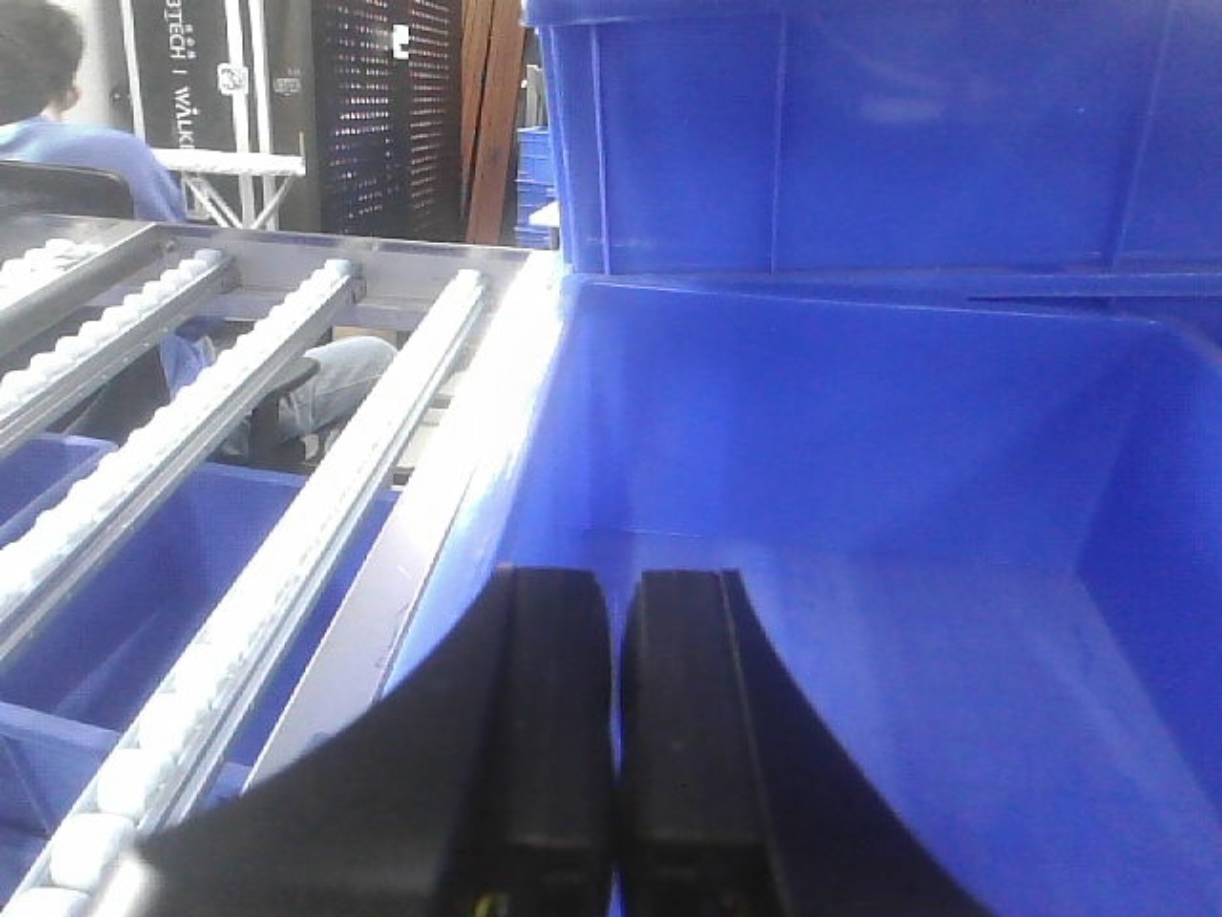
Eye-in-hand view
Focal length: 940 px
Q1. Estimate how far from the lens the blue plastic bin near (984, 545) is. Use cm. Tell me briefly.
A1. Maybe 58.3cm.

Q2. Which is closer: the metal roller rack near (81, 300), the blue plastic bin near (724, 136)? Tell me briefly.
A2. Closer: the blue plastic bin

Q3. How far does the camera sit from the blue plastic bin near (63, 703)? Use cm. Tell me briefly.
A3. It's 94.4cm away.

